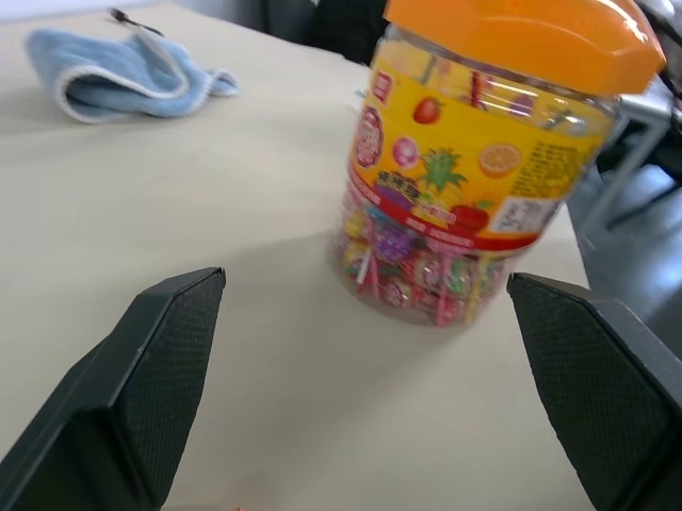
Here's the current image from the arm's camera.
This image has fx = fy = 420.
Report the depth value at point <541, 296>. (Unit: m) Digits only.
0.087
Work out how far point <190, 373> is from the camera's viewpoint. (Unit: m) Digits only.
0.079
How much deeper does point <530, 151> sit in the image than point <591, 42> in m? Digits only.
0.026
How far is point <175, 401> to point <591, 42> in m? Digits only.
0.179
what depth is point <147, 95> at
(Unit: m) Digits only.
0.402
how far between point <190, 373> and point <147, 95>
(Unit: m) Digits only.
0.402
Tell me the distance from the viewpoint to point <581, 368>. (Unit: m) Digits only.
0.071
